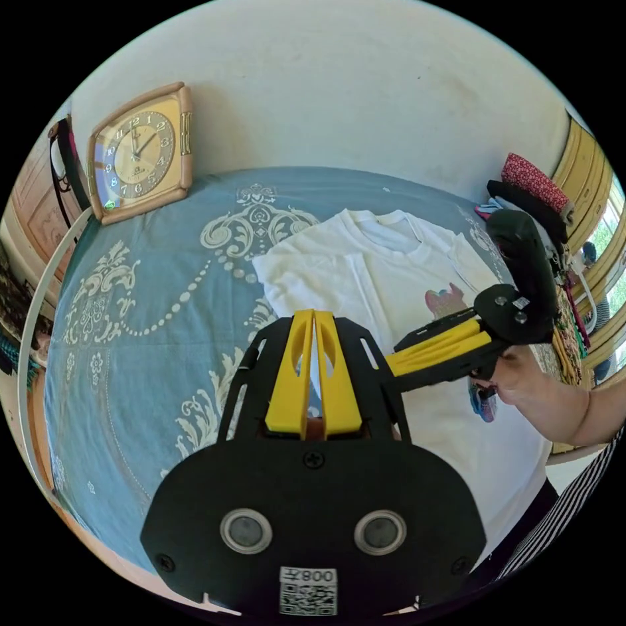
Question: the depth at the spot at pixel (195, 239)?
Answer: Close to 0.329 m.

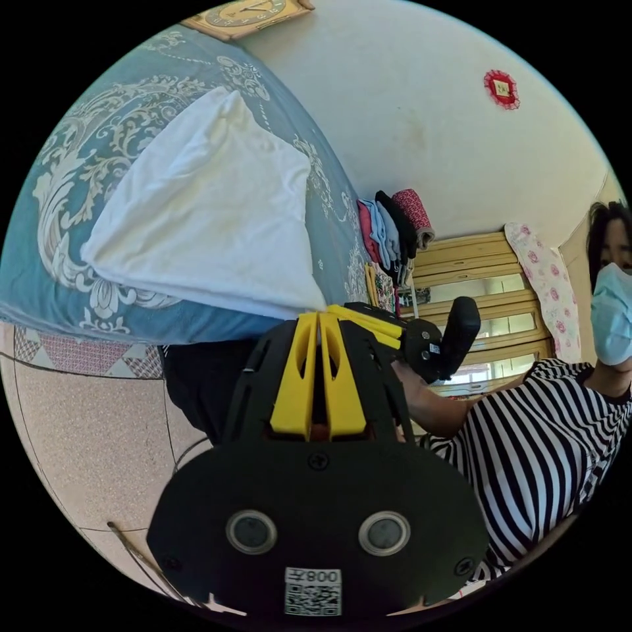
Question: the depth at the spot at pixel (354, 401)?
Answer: Close to 0.070 m.

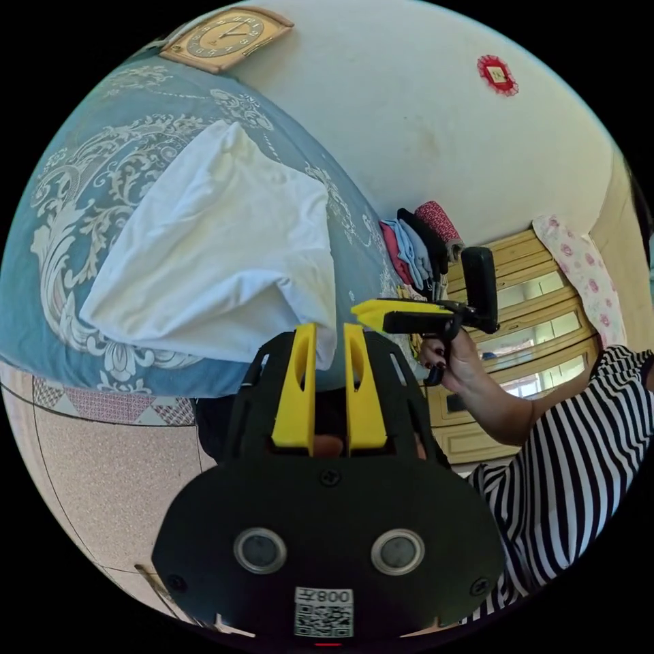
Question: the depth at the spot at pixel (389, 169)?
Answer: Close to 0.828 m.

